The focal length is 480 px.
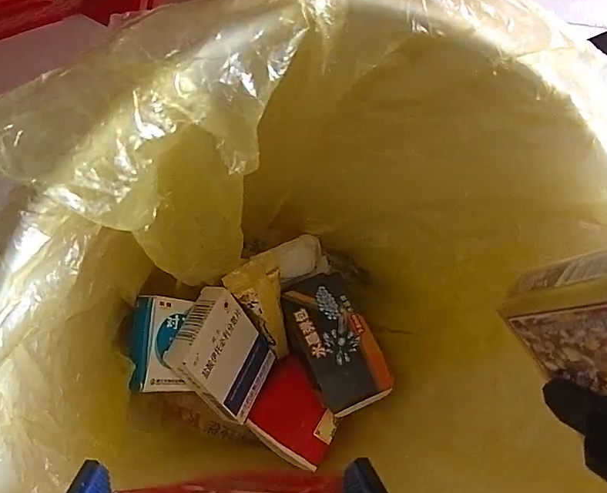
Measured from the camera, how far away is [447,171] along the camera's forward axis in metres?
0.19

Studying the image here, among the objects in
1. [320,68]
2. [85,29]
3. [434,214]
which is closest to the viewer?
[320,68]

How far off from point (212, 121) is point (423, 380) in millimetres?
246

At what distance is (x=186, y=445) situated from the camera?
0.939 ft

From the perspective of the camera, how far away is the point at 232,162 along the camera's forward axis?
0.404ft

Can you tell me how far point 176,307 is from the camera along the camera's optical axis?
28.9 centimetres

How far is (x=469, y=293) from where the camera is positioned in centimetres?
24.2

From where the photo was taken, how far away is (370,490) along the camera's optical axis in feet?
0.31

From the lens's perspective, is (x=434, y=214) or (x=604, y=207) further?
(x=434, y=214)

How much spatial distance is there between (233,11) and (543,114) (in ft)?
0.32

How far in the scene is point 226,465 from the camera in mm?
291

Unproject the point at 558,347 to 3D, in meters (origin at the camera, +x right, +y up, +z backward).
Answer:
(0.069, -0.023, -0.111)

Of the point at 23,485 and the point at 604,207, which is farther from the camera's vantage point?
the point at 604,207

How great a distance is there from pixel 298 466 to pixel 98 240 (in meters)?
0.26

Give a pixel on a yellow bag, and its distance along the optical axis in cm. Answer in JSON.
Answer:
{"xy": [424, 153], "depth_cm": 18.7}

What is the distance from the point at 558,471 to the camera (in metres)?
0.18

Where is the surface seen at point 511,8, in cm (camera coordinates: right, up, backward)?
(6.1, 7.1, -11.5)

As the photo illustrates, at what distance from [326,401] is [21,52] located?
32.0 centimetres
